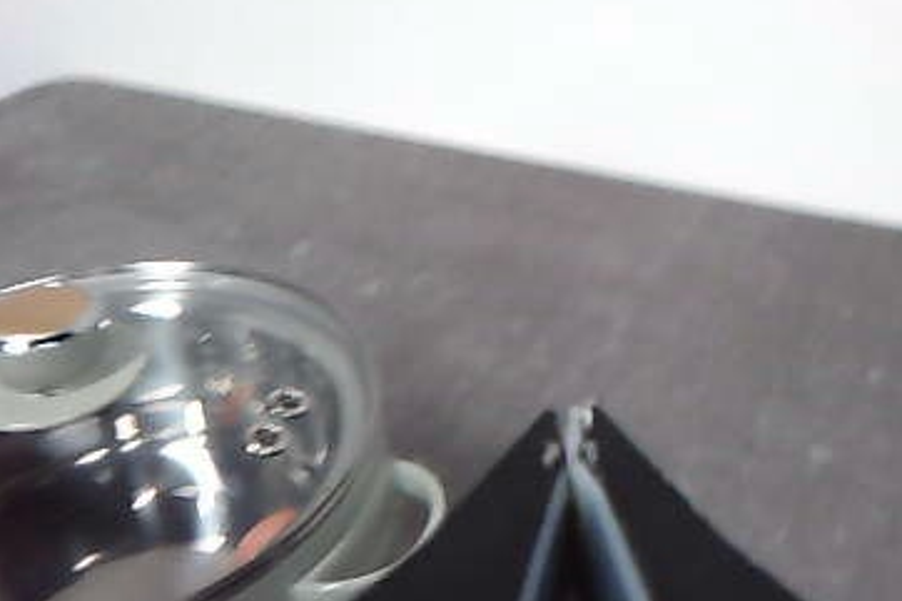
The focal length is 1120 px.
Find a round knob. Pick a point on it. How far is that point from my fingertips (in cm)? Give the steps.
Where the fingertips would meet: at (571, 437), depth ≈ 13.4 cm
Round knob: at (41, 330), depth ≈ 41.4 cm
Ahead = object depth − fingertip depth = 41.4 − 13.4 = 28.0 cm
Right of the fingertips ≈ -19.5 cm
Down from the fingertips ≈ 1.4 cm
Straight-line distance = √(ahead² + right² + down²) = √(28.0² + (-19.5)² + 1.4²) = 34.1 cm
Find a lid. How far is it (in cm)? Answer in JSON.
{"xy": [58, 462], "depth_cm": 54.0}
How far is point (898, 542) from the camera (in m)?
0.57
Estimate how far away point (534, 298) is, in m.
0.78
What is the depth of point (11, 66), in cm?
115.3
